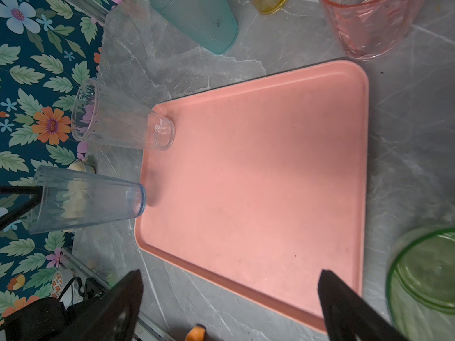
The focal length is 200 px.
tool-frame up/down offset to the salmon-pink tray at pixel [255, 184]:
4.8 centimeters down.
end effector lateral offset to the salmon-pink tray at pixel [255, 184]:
4.1 centimeters to the right.
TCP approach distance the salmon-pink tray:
16.9 centimeters.
